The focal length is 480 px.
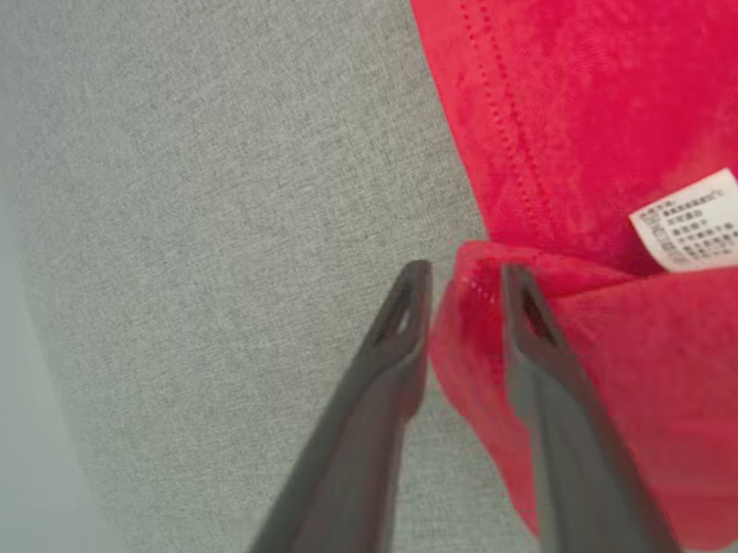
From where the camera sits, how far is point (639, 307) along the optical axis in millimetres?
101

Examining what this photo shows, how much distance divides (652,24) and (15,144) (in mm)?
320

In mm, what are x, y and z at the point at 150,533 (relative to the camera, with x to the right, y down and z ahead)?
(-115, 137, 278)

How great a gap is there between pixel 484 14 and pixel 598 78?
34 mm

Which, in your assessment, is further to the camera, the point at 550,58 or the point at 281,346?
the point at 281,346

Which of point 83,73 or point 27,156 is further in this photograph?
point 27,156

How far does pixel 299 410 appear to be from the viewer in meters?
0.20

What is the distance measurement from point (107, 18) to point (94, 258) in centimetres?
11.1

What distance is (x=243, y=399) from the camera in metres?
0.21

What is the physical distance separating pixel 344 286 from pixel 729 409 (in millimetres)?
120

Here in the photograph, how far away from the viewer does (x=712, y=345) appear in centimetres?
9.5

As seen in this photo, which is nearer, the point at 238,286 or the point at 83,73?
the point at 238,286

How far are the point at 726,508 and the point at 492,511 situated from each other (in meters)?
0.07

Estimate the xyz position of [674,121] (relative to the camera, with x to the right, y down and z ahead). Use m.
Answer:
(0.075, -0.038, 0.105)

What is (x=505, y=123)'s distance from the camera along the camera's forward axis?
0.392 ft

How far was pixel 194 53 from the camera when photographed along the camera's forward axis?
193 mm

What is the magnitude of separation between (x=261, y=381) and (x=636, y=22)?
179 millimetres

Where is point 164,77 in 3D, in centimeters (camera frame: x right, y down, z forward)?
(-8.2, -8.1, 20.4)

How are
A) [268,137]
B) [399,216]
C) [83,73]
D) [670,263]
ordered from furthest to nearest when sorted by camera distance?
[83,73] > [268,137] > [399,216] > [670,263]

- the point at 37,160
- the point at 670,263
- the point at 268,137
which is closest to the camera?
the point at 670,263

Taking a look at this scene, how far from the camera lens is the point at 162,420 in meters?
0.24

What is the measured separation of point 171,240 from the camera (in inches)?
8.57

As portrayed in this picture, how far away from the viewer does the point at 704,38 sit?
0.10m
